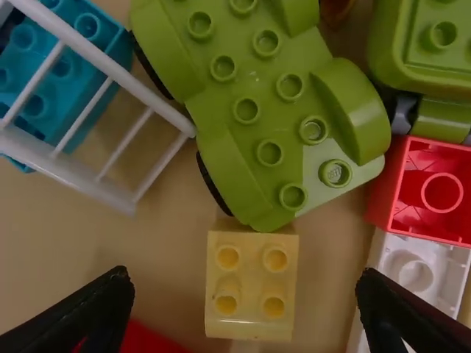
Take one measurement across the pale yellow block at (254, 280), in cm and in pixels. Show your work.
Actual span ≈ 3.2 cm
Opposite edges: (206, 278), (295, 282)
Span in pixels = √((295 - 206)² + (282 - 278)²) = 89 px
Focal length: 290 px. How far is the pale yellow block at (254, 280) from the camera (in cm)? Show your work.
Depth = focal length · actual span / span in pixels = 290 · 3.2 / 89 = 10.4 cm
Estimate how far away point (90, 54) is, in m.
0.088
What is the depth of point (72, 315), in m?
0.063
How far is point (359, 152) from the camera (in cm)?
9.4
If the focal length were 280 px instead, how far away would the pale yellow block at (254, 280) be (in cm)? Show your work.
Depth = focal length · actual span / span in pixels = 280 · 3.2 / 89 = 10.1 cm
